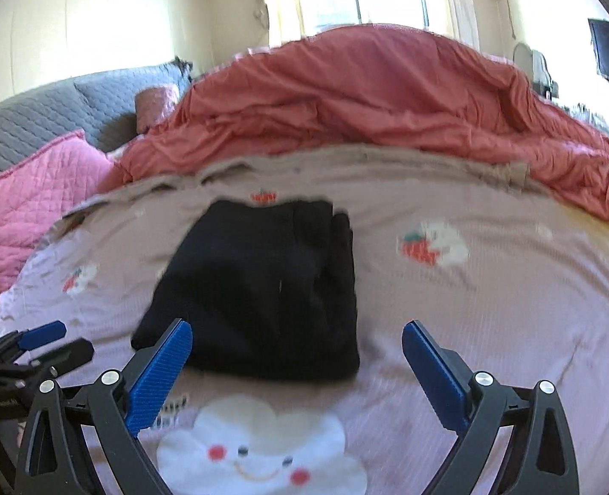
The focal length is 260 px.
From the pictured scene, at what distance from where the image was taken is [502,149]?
42.0cm

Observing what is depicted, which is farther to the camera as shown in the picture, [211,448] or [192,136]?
[192,136]

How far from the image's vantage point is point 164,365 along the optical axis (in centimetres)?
8.0

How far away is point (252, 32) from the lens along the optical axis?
1968 millimetres

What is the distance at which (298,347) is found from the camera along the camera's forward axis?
0.585 ft

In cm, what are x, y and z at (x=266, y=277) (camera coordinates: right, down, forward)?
(-3.2, 2.5, 21.9)

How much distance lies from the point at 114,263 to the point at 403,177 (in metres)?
0.561

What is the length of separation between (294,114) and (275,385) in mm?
594

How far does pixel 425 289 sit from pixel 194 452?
0.257 metres

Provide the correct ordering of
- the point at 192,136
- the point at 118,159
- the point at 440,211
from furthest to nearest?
1. the point at 118,159
2. the point at 192,136
3. the point at 440,211

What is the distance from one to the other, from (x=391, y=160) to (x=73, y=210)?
0.818m

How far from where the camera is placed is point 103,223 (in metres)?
0.501

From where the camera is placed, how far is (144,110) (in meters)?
0.966

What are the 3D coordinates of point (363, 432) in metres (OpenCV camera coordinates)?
(0.041, 0.125, 0.142)

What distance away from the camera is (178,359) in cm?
9.2

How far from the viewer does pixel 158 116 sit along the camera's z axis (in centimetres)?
100.3

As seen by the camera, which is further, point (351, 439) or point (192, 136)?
point (192, 136)

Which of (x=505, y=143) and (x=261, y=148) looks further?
(x=261, y=148)

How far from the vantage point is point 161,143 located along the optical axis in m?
0.635

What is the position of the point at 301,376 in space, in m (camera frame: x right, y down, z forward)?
(-0.002, 0.099, 0.184)

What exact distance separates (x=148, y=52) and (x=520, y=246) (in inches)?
85.75

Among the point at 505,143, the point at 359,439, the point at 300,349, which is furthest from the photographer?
the point at 505,143

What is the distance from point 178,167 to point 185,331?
2.052ft
